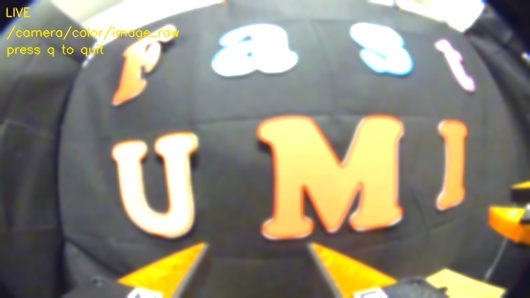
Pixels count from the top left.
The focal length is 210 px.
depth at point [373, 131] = 448 millimetres
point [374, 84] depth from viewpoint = 479 millimetres
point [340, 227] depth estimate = 434 millimetres
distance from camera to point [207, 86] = 518 millimetres
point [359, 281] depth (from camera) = 82 millimetres
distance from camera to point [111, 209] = 499 millimetres
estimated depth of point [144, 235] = 485 millimetres
